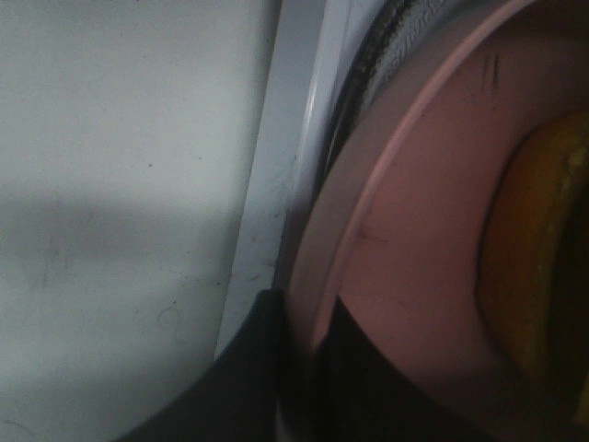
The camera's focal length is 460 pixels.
Point (505, 115) appears at a camera distance of 0.158 m.
As far as I can tell, point (162, 367) is 0.176 m from the camera.
The z-distance from the camera to point (556, 384) is 0.153 m.
From the viewpoint of this photo, point (79, 166) is 0.150 m away.
The distance between the camera and point (322, 382) comes out to 0.088 m.
Point (391, 316) sits 0.143 m from the camera.
In this image, the depth of point (538, 36) is roughly 0.147 m.
